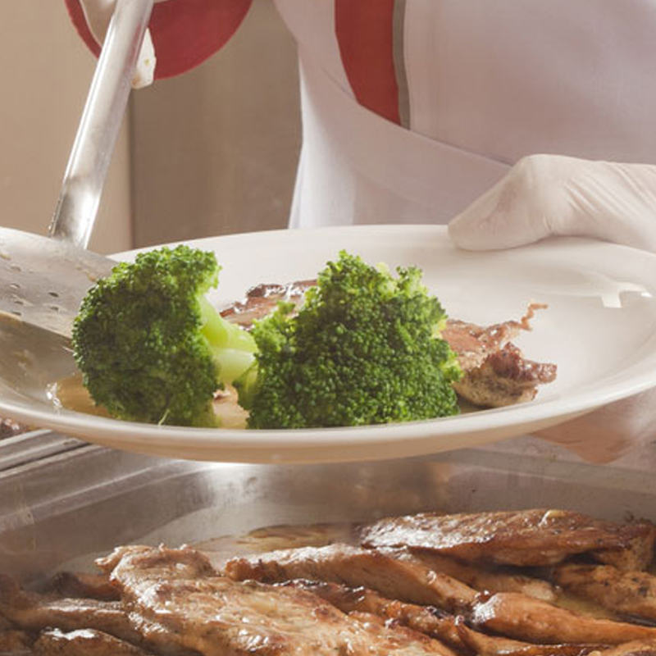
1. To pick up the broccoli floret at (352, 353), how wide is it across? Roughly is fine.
7 cm
